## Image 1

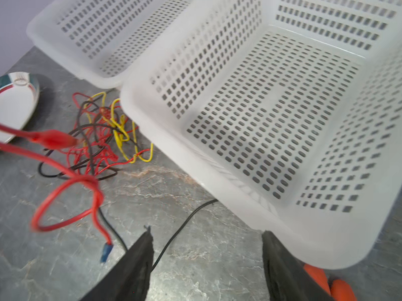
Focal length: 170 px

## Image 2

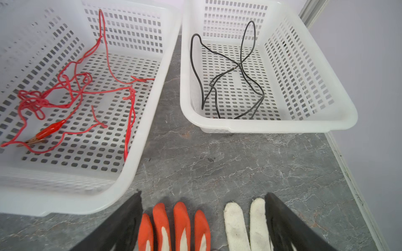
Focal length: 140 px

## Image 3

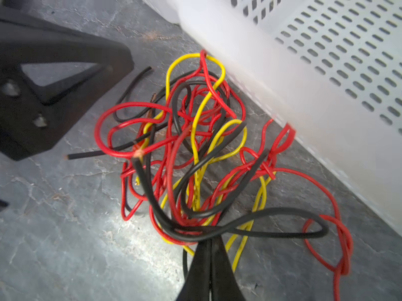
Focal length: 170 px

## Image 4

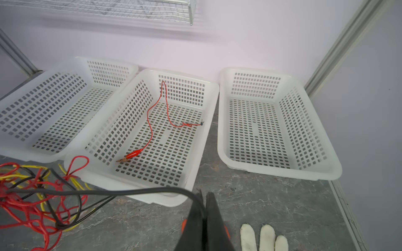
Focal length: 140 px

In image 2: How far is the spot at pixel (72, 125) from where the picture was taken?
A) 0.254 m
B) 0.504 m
A)
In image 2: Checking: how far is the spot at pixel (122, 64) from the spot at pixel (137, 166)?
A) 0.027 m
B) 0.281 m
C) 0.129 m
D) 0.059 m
B)
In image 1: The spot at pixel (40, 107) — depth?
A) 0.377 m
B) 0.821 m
A)
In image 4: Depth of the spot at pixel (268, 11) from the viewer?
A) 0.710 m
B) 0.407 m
B)
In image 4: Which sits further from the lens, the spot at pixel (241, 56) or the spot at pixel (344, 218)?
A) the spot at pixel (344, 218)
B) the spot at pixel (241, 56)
B)
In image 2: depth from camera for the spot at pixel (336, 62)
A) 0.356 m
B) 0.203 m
A)
